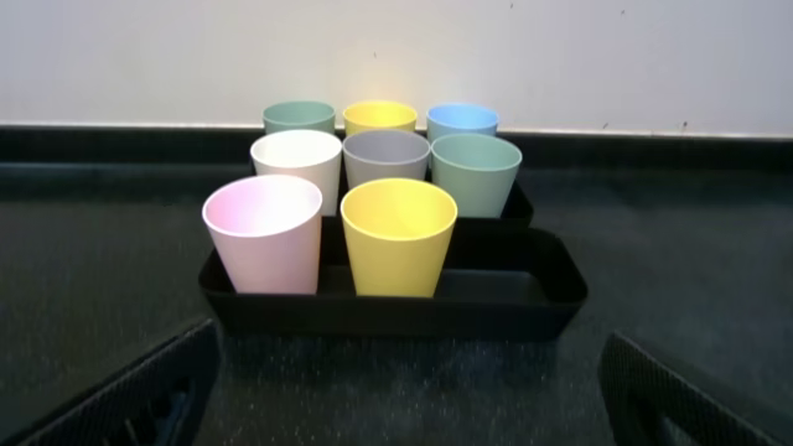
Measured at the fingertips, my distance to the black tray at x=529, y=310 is 0.18 m.
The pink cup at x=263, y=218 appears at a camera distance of 0.29 m.
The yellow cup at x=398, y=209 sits 0.29 m from the camera.
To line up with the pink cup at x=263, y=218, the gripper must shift left.
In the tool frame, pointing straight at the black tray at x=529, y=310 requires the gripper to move down.
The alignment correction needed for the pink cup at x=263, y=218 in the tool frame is 0.10 m left and 0.05 m down.
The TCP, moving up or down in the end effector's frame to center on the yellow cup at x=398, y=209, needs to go 0.05 m down.
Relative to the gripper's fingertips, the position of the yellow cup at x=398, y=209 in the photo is higher.
